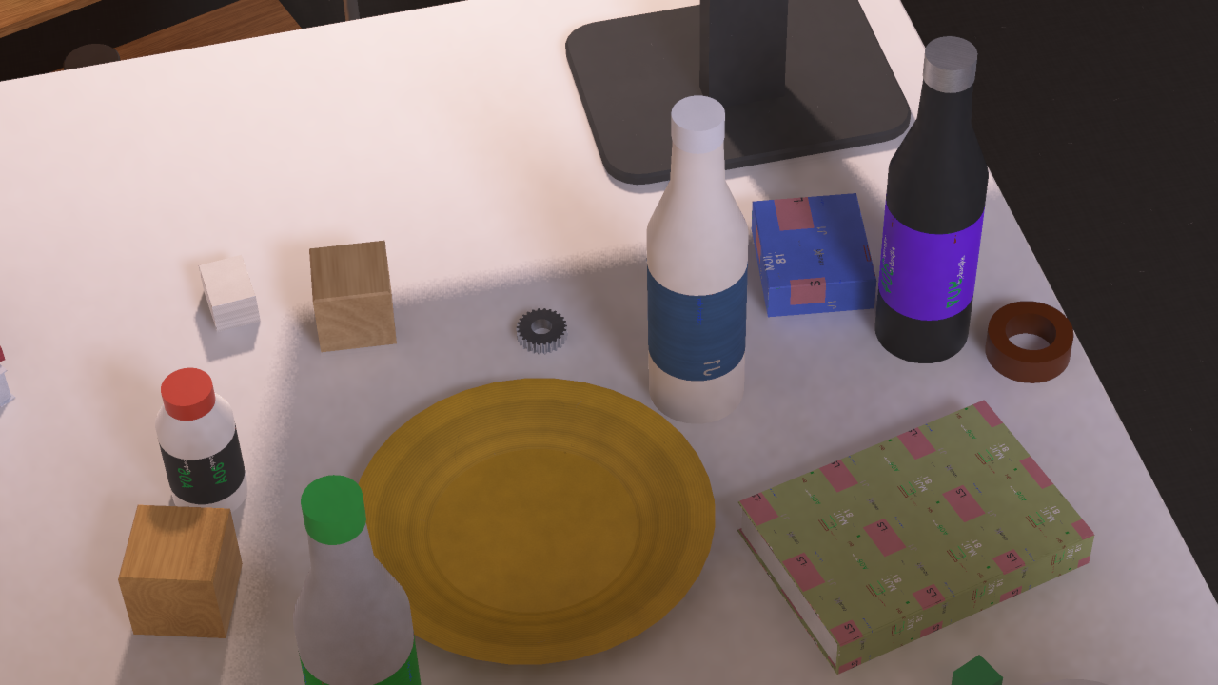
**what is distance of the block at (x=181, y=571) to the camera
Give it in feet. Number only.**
4

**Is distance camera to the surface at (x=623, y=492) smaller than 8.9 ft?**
yes

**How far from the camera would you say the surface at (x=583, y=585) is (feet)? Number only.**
5

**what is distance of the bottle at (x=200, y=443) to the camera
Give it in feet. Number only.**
5

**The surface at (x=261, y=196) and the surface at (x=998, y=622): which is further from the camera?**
surface at (x=261, y=196)

